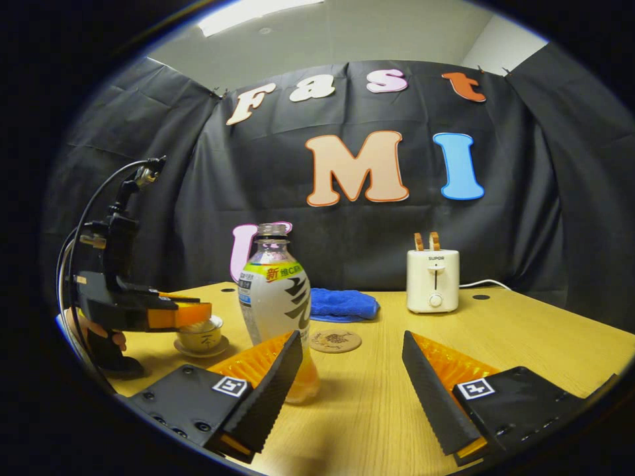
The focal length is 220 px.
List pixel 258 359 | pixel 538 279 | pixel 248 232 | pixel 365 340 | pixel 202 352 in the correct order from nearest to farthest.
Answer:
pixel 258 359 < pixel 202 352 < pixel 365 340 < pixel 538 279 < pixel 248 232

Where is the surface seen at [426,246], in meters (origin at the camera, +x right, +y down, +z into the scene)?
(0.316, 0.029, 0.551)

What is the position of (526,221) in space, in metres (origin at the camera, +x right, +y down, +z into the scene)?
(0.612, -0.064, 0.397)

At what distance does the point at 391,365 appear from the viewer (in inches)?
8.18

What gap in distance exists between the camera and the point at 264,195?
0.827 meters

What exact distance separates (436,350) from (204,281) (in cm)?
97.6

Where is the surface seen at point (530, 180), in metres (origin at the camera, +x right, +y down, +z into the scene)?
(0.644, -0.222, 0.379)

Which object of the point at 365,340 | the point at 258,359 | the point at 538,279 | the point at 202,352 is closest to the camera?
the point at 258,359

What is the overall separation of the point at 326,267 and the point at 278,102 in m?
0.932

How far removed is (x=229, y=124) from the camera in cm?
94.3

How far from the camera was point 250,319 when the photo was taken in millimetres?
146

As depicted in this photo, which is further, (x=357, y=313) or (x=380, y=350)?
(x=357, y=313)

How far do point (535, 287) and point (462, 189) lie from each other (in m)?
0.441

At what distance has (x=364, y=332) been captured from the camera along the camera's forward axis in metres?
0.327

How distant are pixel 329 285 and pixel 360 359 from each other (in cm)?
48.1

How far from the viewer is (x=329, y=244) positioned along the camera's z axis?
0.709m

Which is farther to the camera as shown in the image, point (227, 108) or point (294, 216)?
point (227, 108)

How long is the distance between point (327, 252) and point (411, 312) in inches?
15.01

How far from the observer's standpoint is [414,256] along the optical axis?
0.393 metres

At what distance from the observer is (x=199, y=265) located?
855 millimetres

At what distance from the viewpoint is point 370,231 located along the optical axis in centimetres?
64.5

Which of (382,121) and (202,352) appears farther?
(382,121)

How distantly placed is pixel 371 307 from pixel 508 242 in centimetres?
48.6
